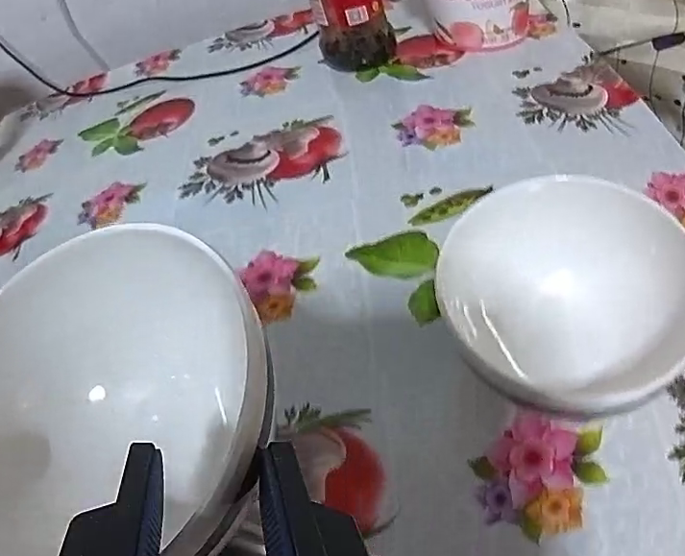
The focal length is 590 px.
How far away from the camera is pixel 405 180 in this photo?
367 mm

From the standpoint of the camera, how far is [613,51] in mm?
517

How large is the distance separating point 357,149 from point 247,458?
31.0cm

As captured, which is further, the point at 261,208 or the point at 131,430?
the point at 261,208

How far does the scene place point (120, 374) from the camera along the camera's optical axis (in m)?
0.171

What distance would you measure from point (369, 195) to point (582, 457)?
0.203 metres

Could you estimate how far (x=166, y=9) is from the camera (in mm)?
617

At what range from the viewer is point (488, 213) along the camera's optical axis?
24.7 centimetres

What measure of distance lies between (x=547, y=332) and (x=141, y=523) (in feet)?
0.710

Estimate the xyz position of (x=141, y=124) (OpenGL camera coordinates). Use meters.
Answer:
(-0.180, 0.145, -0.511)

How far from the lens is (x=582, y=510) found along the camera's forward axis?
21.0 centimetres

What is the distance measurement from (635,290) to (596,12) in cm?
40.3

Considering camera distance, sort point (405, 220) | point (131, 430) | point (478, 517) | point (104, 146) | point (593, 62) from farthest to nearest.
point (104, 146) > point (593, 62) > point (405, 220) > point (478, 517) > point (131, 430)

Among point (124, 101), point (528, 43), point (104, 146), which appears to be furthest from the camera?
point (124, 101)

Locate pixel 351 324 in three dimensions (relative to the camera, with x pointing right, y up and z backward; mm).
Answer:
(5, -23, -299)

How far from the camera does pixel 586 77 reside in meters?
0.405

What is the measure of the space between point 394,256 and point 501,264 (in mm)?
85

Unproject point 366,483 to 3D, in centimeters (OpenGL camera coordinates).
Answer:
(1.2, -8.5, -23.8)

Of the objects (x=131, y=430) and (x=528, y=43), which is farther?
(x=528, y=43)

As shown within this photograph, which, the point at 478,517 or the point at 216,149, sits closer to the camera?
the point at 478,517

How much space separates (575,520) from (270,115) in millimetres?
371

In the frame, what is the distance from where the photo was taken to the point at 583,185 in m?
0.244

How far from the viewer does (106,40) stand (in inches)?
25.06
